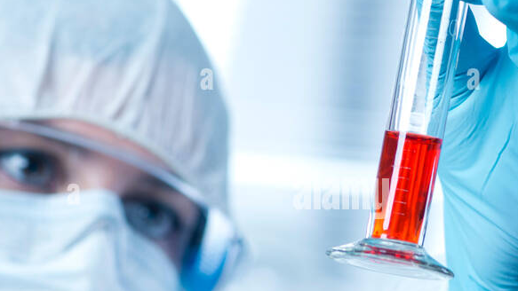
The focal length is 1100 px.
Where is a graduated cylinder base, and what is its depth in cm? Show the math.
Pixel: (390, 257)
Opposite edges: (330, 248), (452, 272)
Apparent span = sqrt((452 - 330)**2 + (272 - 248)**2) = 124 px
Actual span ~ 4.3 cm
Depth = focal length * actual span / apparent span = 1100 * 4.3 / 124 = 38.1 cm
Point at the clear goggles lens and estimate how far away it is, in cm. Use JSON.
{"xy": [101, 171], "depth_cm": 62.1}
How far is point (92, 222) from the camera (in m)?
0.60
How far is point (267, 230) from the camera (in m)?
0.84
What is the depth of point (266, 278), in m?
0.85
